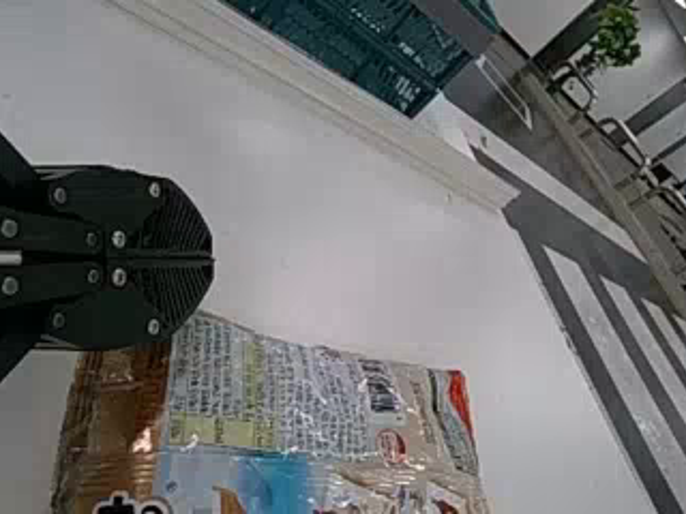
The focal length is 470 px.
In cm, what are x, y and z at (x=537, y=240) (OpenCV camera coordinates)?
(138.5, -11.5, 327.8)

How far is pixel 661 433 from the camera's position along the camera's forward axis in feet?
8.944

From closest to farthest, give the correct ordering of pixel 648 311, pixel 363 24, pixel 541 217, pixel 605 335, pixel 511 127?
pixel 363 24 → pixel 605 335 → pixel 541 217 → pixel 648 311 → pixel 511 127

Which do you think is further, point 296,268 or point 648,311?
point 648,311

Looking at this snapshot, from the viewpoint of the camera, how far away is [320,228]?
0.366 meters

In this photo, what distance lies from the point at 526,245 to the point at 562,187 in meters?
2.272

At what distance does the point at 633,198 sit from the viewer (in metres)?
6.447

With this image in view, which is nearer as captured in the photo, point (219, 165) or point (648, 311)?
point (219, 165)

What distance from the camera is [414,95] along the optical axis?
0.552 meters

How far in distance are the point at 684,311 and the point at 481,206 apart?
19.927 feet

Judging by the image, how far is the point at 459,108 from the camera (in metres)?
3.982

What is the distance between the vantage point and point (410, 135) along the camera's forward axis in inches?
20.82

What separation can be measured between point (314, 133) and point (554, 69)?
363.08 inches

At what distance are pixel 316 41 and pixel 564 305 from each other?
286.3 centimetres

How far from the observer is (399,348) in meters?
0.341

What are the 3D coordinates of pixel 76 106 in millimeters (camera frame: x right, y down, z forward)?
(-159, -90, 279)

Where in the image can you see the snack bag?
(314, 418)

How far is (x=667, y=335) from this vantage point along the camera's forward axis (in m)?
4.276
